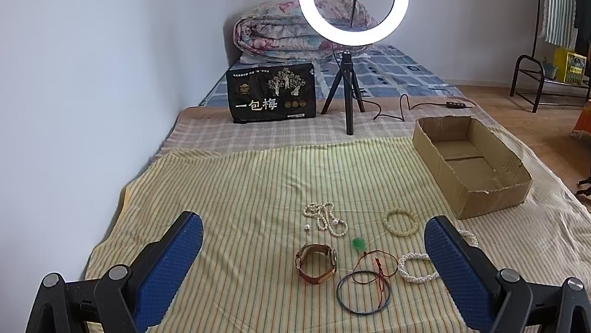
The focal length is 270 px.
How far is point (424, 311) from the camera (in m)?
0.271
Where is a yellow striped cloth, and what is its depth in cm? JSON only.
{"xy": [243, 195], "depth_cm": 47.6}
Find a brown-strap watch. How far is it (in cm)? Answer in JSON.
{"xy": [317, 260], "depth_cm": 36.0}
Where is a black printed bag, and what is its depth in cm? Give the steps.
Position in the image: (271, 98)
Edges: (226, 96), (315, 89)
Span in the image = sqrt((315 - 226)^2 + (96 - 89)^2) = 89 px
Actual span: about 23.8 cm
Depth = focal length * actual span / span in the image = 270 * 23.8 / 89 = 72.2 cm
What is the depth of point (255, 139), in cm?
65.5
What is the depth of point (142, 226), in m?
0.393
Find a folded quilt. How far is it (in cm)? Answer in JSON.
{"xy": [291, 31], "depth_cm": 131.3}
